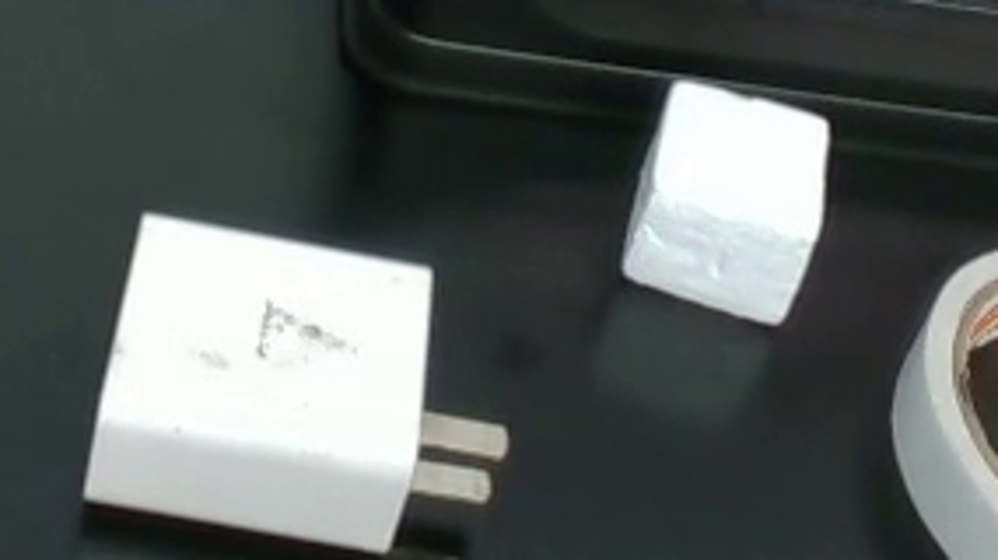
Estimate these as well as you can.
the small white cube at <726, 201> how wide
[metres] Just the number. 0.036
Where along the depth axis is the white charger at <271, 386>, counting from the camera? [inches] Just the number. 14.1
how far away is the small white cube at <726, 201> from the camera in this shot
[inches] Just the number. 16.3
